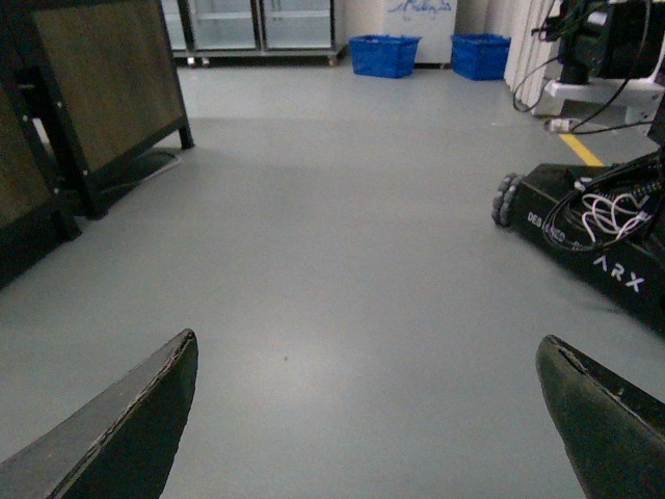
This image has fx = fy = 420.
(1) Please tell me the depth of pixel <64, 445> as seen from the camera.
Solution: 6.4 cm
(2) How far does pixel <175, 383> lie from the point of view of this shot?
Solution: 8.5 cm
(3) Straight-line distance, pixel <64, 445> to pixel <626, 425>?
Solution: 9.4 cm
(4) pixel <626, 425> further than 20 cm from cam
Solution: no
